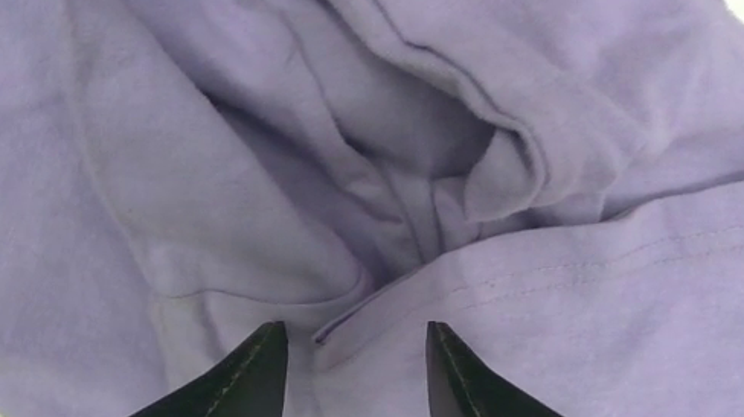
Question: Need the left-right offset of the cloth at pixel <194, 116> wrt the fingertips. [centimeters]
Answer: left 3.2

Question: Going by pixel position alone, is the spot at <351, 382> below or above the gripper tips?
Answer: below

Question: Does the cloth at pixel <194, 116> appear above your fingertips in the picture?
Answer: yes

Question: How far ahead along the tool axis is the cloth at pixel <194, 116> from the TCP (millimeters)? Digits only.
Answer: 21

